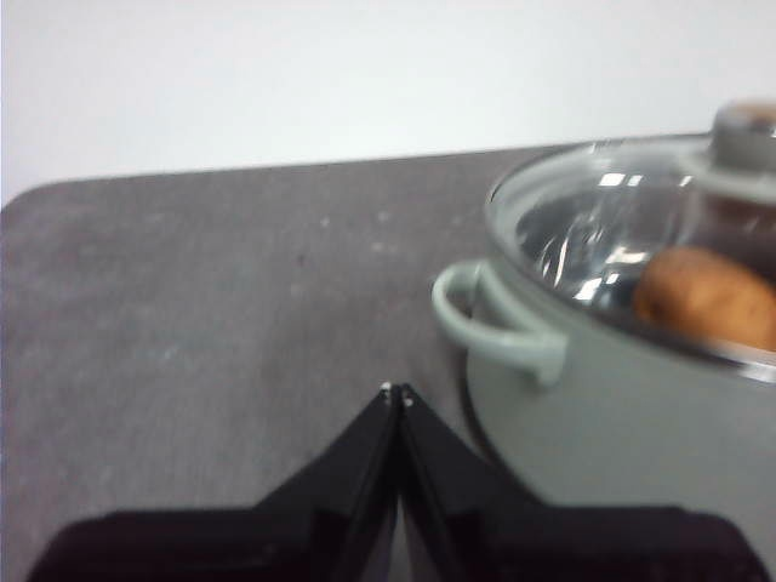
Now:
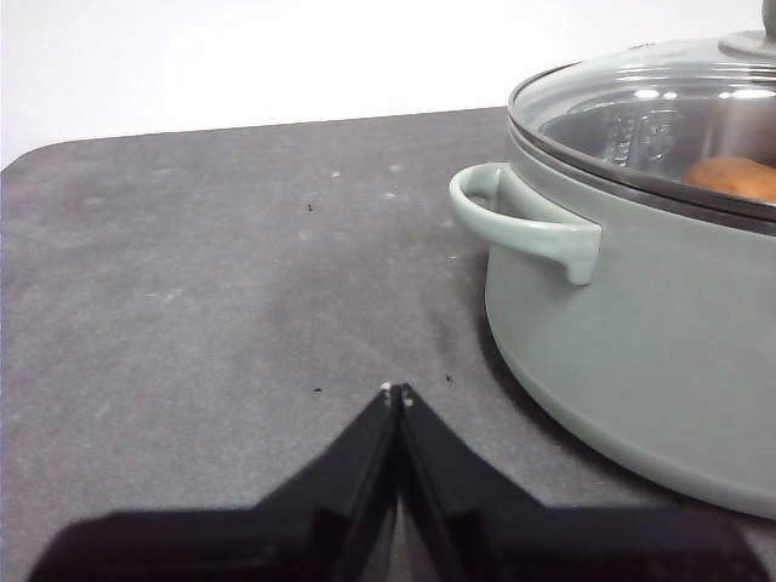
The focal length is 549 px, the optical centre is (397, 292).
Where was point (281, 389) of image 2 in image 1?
[275, 455]
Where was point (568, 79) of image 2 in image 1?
[541, 172]
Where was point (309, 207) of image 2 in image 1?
[301, 259]
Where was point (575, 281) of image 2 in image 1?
[544, 384]
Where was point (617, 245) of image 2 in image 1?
[579, 358]
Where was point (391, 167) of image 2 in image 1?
[379, 216]
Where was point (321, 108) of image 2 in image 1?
[312, 150]
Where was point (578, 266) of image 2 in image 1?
[547, 372]
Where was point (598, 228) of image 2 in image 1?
[562, 341]
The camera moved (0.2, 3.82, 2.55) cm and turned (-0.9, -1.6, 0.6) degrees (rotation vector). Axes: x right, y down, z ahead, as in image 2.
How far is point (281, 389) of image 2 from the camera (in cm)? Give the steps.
Match in image 1: (275, 455)
Lens distortion: small
With the camera's turn undone = (275, 455) rotated by (0.9, 1.6, -0.6) degrees = (293, 446)
Shift in y = 446 − 389 = 57 px
Pixels from centre = 446 − 292 = 154 px
Depth = (focal length × move down − pixels from centre × move ahead) ÷ shift = (549 × 3.82 − 154 × 2.55) ÷ 57 = (2097.18 − 392.7) ÷ 57 = 1704.48 ÷ 57 = 29.9 cm
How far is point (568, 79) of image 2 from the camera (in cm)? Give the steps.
Match in image 1: (541, 172)
Lens distortion: small
With the camera's turn undone = (541, 172) rotated by (0.9, 1.6, -0.6) degrees = (557, 160)
Shift in y = 160 − 79 = 81 px
Pixels from centre = 160 − 292 = -132 px
Depth = (focal length × move down − pixels from centre × move ahead) ÷ shift = (549 × 3.82 − (-132) × 2.55) ÷ 81 = (2097.18 − (-336.6)) ÷ 81 = 2433.78 ÷ 81 = 30.0 cm
